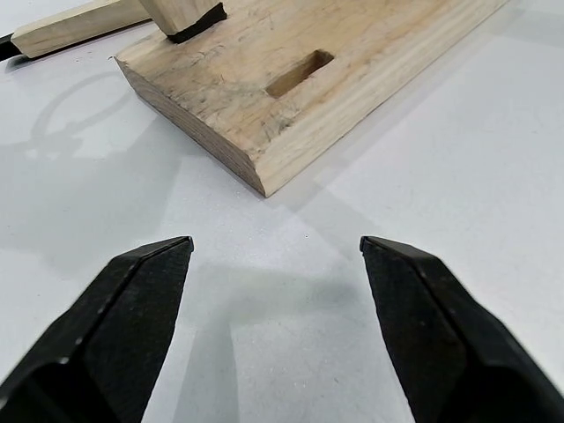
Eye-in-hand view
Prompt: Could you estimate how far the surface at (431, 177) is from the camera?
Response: ~127 millimeters

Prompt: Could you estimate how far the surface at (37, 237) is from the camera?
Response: ~146 millimeters

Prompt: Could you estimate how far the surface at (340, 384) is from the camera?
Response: ~93 millimeters

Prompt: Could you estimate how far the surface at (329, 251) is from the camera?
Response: ~117 millimeters

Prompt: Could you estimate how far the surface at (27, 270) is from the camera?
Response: ~136 millimeters

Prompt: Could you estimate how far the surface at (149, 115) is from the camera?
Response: ~183 millimeters

